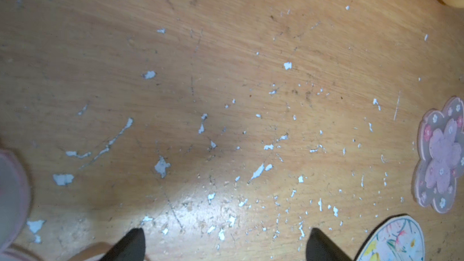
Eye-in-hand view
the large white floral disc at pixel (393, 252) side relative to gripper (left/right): right
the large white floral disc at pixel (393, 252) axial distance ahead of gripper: 8.4 cm
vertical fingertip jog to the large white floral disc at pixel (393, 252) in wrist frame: 15.0 cm down
